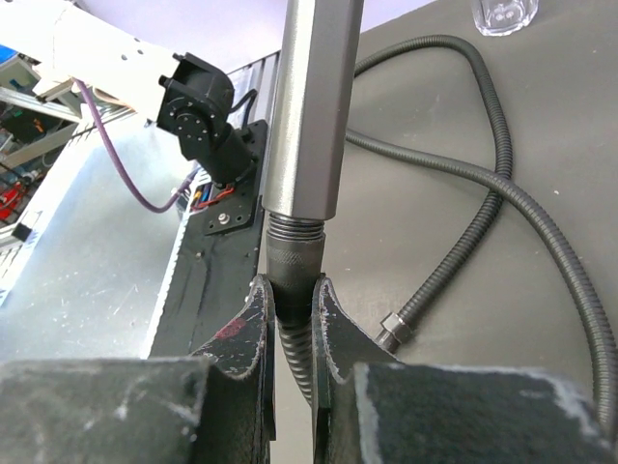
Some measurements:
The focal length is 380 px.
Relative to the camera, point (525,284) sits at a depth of 27.6cm.
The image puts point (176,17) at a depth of 65.3cm.
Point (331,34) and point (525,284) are 24.0cm apart.
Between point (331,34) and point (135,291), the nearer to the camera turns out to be point (331,34).
